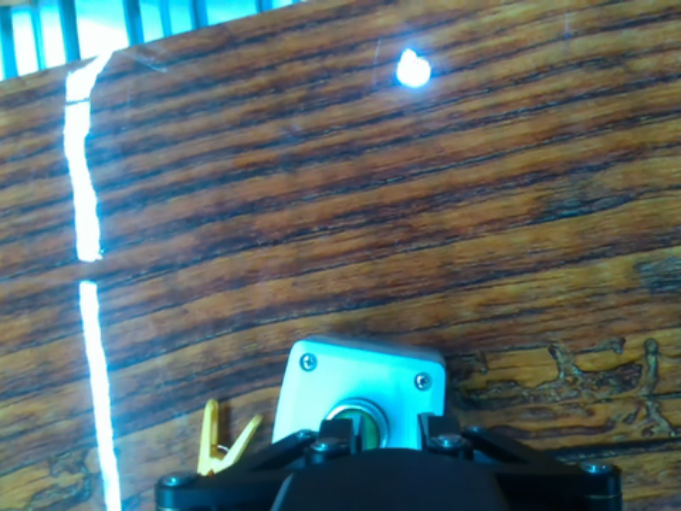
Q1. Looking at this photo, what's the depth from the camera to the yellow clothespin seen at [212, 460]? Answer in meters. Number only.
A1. 0.355

